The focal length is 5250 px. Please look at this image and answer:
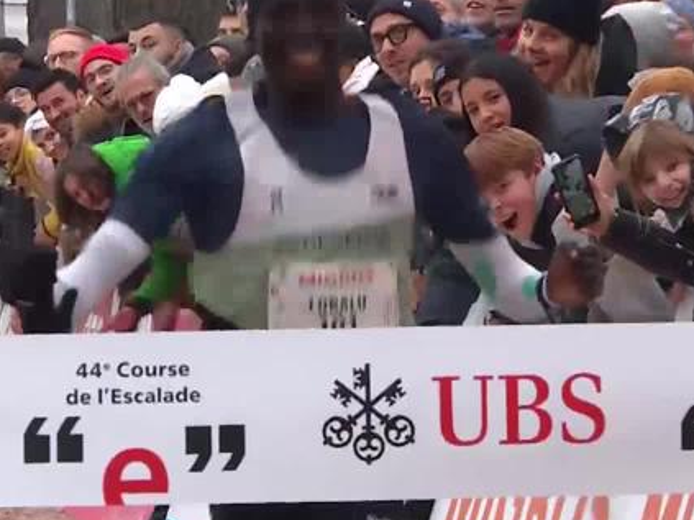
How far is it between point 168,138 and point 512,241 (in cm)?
76

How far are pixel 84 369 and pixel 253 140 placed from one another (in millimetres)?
732

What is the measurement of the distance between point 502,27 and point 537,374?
2969mm

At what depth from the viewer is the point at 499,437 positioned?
32.9 ft

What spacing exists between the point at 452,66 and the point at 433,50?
0.23 meters

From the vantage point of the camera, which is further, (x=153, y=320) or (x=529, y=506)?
(x=529, y=506)

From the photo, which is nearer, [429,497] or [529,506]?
[429,497]

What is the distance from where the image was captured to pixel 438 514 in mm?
15564

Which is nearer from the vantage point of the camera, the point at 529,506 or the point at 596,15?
the point at 596,15

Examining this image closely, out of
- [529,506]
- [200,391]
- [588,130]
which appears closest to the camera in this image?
[200,391]

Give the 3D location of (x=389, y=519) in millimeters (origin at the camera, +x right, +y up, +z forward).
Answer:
(88, -536, 10852)

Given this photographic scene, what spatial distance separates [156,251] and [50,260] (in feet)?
0.73

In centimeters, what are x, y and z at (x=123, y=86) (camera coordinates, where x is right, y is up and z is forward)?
(-48, 37, 1130)

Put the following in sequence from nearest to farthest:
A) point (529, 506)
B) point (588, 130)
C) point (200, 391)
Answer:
1. point (200, 391)
2. point (588, 130)
3. point (529, 506)

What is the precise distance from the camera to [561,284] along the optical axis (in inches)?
407

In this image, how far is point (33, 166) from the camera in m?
11.1

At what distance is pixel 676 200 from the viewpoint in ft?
35.0

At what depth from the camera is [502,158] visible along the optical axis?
10.6 m

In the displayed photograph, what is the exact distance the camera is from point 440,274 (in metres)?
10.5

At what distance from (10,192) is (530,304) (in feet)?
4.12

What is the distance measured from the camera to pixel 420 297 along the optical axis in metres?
10.4

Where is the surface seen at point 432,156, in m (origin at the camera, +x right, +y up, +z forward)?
(0.17, 0.20, 10.40)

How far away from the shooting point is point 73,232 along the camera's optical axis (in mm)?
10257
